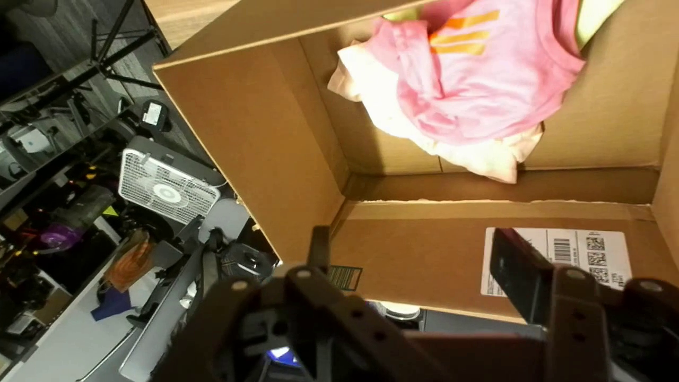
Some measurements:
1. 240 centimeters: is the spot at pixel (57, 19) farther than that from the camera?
No
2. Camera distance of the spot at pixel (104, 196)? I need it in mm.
~2273 millimeters
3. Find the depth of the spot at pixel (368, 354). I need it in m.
~0.081 meters
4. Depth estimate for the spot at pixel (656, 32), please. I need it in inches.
~16.6 inches
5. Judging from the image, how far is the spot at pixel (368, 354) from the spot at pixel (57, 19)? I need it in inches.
~87.7 inches
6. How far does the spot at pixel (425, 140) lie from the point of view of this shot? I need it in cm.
~58.0 centimeters
